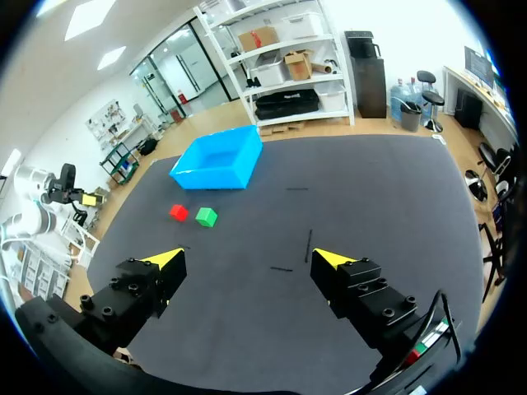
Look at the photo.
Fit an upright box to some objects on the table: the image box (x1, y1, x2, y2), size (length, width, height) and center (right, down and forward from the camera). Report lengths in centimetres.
1. green cube: [195, 207, 217, 227]; [3.8, 3.1, 2.9]; [-11.7, 4.7, 35.9] cm

